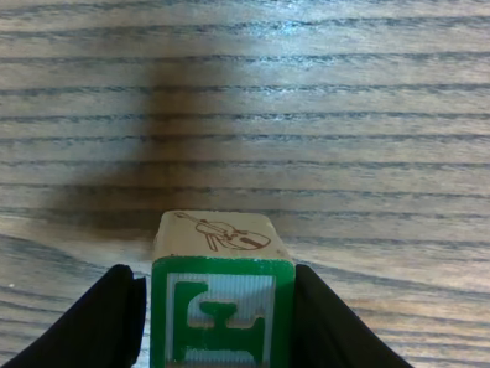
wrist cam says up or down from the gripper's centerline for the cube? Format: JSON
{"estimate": "up"}

